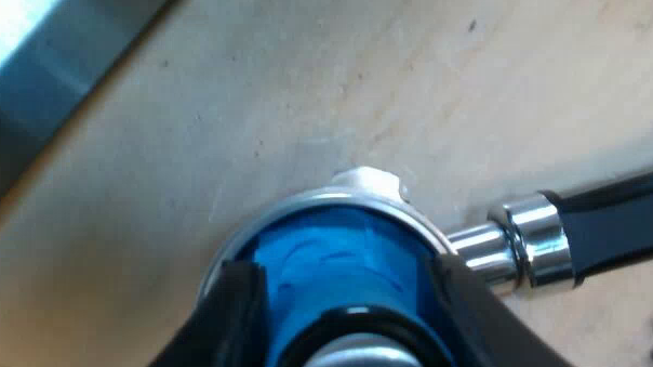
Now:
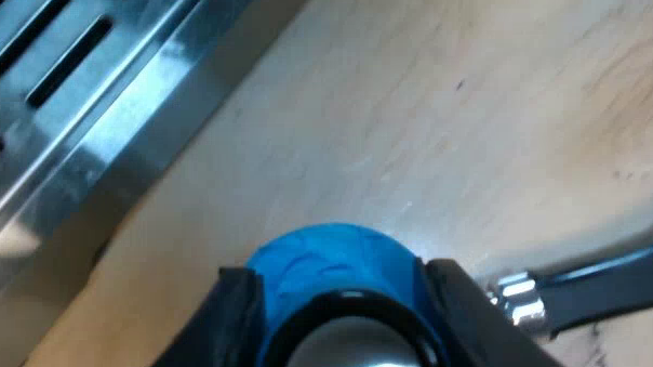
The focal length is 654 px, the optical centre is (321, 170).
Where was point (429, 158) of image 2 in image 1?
[431, 78]
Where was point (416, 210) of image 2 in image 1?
[414, 153]
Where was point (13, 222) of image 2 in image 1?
out of view
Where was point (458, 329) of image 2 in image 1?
on the gripper
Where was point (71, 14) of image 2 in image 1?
out of view
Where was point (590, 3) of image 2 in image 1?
out of view
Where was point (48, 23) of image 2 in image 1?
out of view
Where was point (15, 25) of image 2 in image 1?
out of view
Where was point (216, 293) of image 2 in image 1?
on the gripper
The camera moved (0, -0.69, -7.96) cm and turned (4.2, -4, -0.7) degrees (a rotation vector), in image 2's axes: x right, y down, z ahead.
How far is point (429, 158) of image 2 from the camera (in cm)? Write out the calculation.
Same point in image 1: (431, 78)
Lens distortion: small
With the camera's turn undone = (431, 78) rotated by (-4.2, 4, 0.7) degrees = (478, 127)
Shift in x = 478 - 429 = 49 px
Pixels from centre = 478 - 321 = 157 px
Depth = (focal length * move right - pixels from centre * move ahead) / shift = (654 * 0 - 157 * (-7.96)) / 49 = (0 - (-1249.72)) / 49 = 1249.72 / 49 = 25.5 cm
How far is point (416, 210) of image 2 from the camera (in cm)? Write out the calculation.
Same point in image 1: (414, 153)
Lens distortion: small
With the camera's turn undone = (414, 153) rotated by (-4.2, 4, 0.7) degrees = (461, 203)
Shift in x = 461 - 416 = 45 px
Pixels from centre = 461 - 321 = 140 px
Depth = (focal length * move right - pixels from centre * move ahead) / shift = (654 * 0 - 140 * (-7.96)) / 45 = (0 - (-1114.4)) / 45 = 1114.4 / 45 = 24.8 cm
